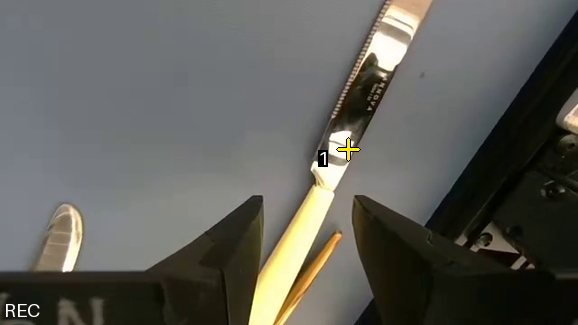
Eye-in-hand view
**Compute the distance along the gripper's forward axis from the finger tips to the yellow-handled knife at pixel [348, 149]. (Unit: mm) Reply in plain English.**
The axial distance from the jaws to the yellow-handled knife at pixel [348, 149] is 32 mm.

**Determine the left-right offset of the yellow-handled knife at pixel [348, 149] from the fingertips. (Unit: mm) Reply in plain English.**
Seen from the wrist camera, the yellow-handled knife at pixel [348, 149] is offset from the fingertips by 17 mm to the right.

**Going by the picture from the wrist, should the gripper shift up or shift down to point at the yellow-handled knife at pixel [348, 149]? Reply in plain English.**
As shown by the wrist cam, the gripper reaches the yellow-handled knife at pixel [348, 149] in aim by moving up.

